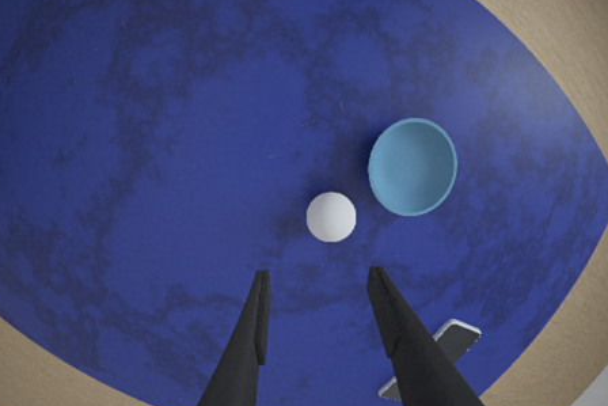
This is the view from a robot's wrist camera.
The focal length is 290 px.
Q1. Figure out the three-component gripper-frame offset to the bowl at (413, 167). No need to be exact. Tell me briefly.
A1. Roughly 9cm to the right, 1cm up and 14cm forward.

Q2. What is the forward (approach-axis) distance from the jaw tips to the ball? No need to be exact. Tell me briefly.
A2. 10cm.

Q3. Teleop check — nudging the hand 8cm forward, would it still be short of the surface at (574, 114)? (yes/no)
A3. Yes.

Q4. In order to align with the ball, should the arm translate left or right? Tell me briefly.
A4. Right, no doubt.

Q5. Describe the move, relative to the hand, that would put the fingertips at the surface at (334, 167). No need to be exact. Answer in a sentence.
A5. The surface at (334, 167) is 3cm to the right, 1cm up and 14cm forward.

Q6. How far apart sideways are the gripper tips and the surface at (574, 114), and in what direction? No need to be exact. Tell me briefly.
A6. 33cm to the right or so.

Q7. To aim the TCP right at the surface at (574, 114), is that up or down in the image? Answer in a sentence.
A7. I'd say up.

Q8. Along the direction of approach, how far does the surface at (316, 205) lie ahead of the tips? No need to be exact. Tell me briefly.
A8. Estimated 11cm.

